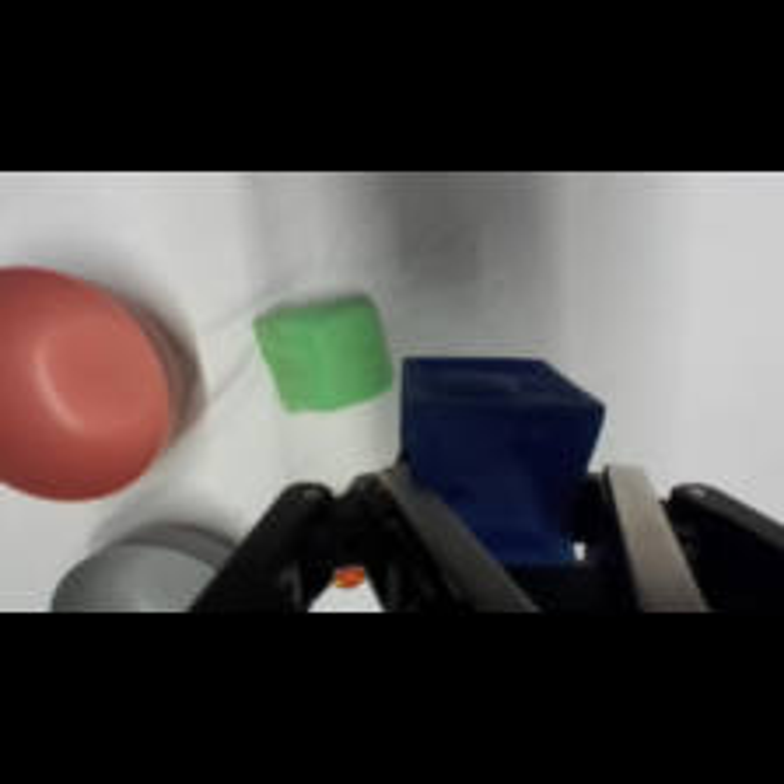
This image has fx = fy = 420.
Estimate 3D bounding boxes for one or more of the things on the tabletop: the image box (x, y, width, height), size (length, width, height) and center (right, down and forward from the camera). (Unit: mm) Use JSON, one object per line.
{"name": "green cube", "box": [256, 298, 136, 115], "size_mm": [97, 78, 41], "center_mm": [-52, -28, 327]}

